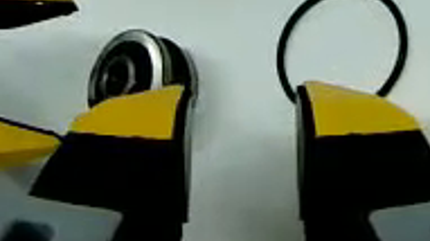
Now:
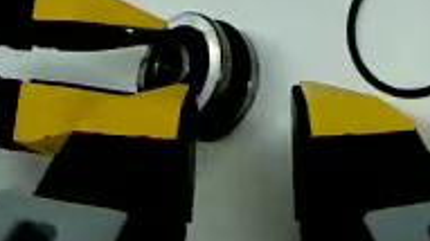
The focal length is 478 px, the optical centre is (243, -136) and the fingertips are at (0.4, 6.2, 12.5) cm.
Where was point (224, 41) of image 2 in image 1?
[166, 58]
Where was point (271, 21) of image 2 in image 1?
[211, 41]
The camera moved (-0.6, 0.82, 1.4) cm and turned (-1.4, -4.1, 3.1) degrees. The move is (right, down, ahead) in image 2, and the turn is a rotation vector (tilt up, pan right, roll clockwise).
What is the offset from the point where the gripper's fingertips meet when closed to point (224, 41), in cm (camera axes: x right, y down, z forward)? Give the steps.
Same point in image 1: (166, 58)
Lens distortion: too large to triangulate
Depth by eye ≈ 14.5 cm
Right of the camera ≈ -0.6 cm
Down from the camera ≈ 5.7 cm
From the fingertips = (right, down, depth) − fingertips = (-0.6, 5.7, 14.5) − (0.4, 6.2, 12.5) = (-1.0, -0.5, 2.0) cm
If I closed now, would that point be between the fingertips? no
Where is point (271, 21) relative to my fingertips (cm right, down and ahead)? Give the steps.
Same point in image 1: (211, 41)
Lens distortion: too large to triangulate
Depth by eye ≈ 15.7 cm
Right of the camera ≈ 1.0 cm
Down from the camera ≈ 5.4 cm
From the fingertips = (right, down, depth) − fingertips = (1.0, 5.4, 15.7) − (0.4, 6.2, 12.5) = (0.6, -0.8, 3.2) cm
If I closed now, would that point be between the fingertips? no
